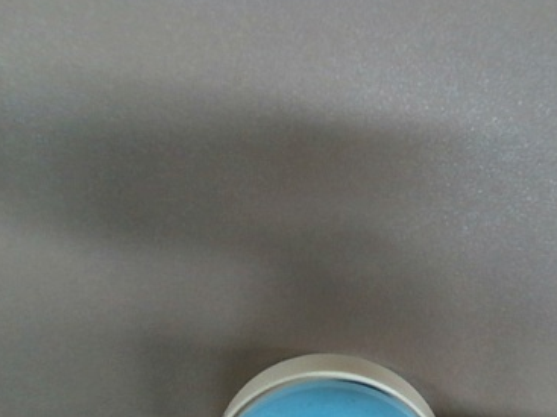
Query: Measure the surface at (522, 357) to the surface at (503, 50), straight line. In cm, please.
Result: Around 7.7 centimetres.
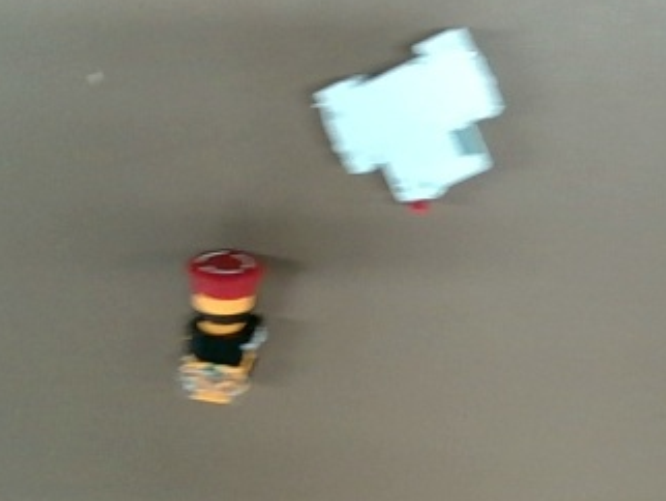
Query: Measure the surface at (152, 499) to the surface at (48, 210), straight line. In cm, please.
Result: Around 18.3 centimetres.
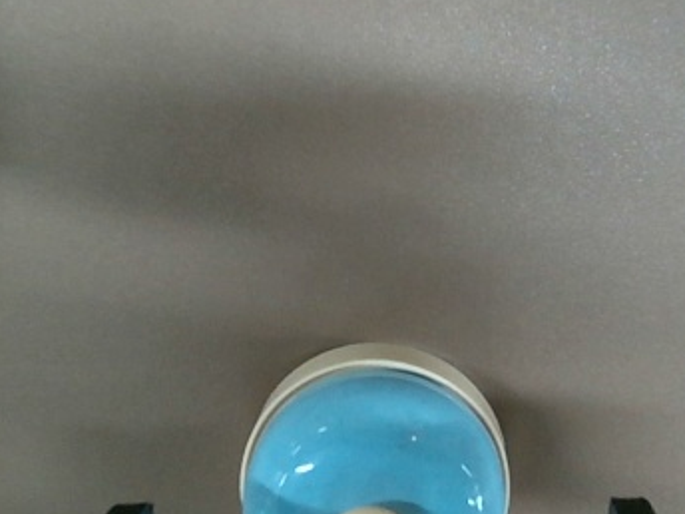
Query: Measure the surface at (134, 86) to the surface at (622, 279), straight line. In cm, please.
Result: Around 12.2 centimetres.
